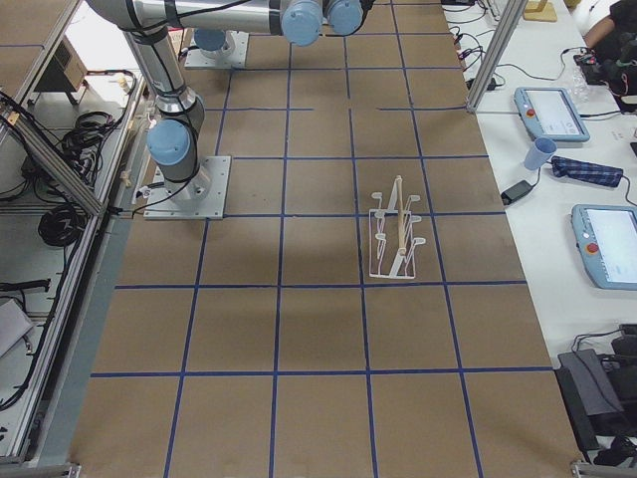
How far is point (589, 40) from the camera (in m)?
1.879
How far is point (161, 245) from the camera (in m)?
1.128
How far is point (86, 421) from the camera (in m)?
0.891
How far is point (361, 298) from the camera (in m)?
1.044
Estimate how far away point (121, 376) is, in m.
0.943
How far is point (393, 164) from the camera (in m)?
1.280
